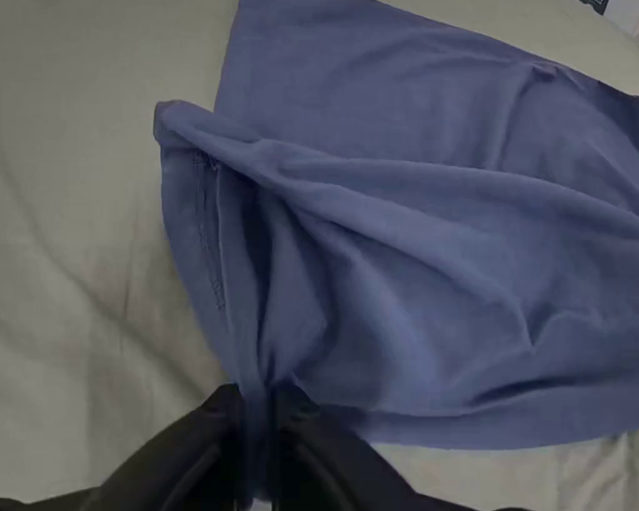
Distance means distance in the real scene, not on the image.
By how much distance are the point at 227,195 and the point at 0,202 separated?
0.409ft

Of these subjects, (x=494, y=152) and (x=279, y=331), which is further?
(x=494, y=152)

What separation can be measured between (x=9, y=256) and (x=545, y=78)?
0.428 meters

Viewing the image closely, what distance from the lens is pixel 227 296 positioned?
136 mm

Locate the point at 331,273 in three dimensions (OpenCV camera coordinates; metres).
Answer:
(0.006, 0.008, 0.159)

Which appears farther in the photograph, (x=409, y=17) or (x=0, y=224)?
(x=409, y=17)

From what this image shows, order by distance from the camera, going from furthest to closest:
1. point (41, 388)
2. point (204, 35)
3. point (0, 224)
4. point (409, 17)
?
1. point (409, 17)
2. point (204, 35)
3. point (0, 224)
4. point (41, 388)

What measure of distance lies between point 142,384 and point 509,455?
7.56 inches

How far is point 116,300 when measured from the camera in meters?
0.130

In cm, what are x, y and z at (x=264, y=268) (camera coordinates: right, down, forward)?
(-2.3, 0.6, 15.0)

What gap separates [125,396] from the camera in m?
0.116

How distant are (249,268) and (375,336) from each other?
2.43 inches

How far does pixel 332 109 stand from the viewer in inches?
8.00

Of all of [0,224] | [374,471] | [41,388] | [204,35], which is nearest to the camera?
[374,471]

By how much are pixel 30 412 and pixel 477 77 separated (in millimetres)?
351

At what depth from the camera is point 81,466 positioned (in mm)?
100

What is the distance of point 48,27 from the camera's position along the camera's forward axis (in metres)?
0.194

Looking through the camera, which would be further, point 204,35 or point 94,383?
point 204,35

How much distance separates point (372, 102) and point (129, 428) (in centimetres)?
22.0

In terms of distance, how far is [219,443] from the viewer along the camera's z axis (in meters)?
0.078

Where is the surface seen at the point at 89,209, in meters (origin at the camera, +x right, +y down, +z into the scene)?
(-0.107, -0.021, 0.142)

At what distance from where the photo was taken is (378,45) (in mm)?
233

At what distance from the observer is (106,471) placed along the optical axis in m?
0.103
